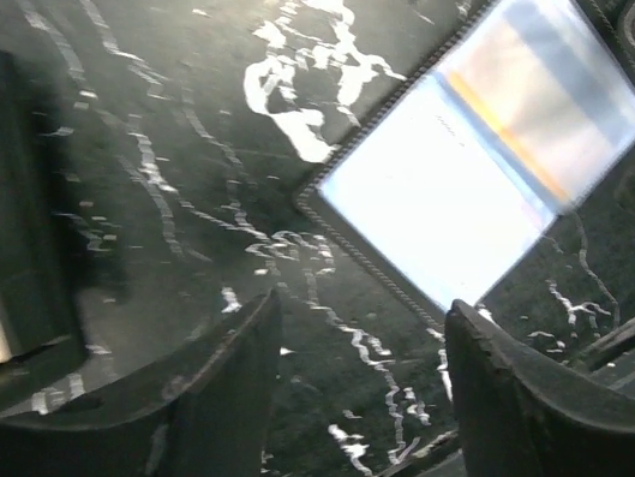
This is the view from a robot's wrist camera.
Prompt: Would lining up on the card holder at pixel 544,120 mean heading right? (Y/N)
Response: Y

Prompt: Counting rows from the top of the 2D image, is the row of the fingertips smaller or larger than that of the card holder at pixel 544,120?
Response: larger

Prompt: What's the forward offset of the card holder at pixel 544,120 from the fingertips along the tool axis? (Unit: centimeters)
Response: about 11.1 cm

